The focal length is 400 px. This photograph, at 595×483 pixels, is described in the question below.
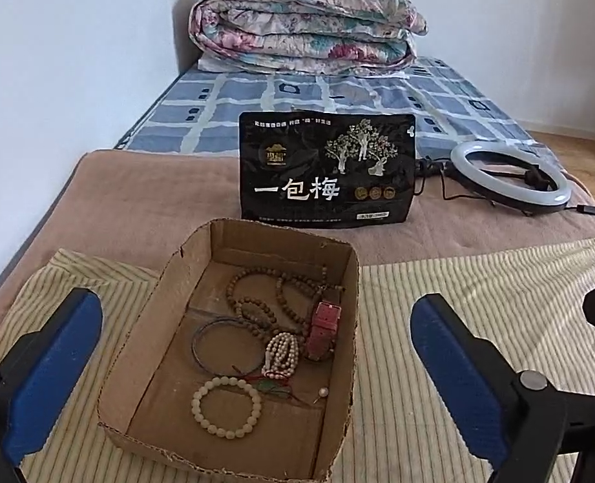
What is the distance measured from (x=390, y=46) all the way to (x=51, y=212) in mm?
1089

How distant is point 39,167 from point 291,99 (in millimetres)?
662

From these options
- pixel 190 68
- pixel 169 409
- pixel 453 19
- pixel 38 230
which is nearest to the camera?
pixel 169 409

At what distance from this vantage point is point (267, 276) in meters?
0.45

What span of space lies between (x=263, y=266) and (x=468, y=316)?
0.24 m

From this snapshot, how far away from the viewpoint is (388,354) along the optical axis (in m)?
0.38

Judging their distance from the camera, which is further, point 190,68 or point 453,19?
point 453,19

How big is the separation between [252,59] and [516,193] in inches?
34.64

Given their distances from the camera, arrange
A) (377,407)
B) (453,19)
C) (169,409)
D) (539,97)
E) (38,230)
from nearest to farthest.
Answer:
(169,409) → (377,407) → (38,230) → (453,19) → (539,97)

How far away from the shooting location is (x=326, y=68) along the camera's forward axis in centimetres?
116.5

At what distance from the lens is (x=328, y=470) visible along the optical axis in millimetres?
230

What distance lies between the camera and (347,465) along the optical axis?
292 millimetres

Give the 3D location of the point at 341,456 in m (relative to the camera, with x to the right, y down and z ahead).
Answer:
(0.041, 0.181, 0.298)

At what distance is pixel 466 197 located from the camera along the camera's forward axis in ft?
2.03

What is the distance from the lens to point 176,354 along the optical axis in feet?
1.17

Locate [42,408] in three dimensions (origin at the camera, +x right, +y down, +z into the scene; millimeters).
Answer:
(-56, 41, 72)

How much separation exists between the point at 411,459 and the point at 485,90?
72.55 inches

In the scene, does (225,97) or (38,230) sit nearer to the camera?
(38,230)

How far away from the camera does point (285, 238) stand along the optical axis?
0.43 metres

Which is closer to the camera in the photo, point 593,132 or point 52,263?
point 52,263

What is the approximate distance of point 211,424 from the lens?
0.993 feet

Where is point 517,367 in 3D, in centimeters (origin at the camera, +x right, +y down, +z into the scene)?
(23.6, 14.1, 36.6)

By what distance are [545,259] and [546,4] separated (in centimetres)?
166.0
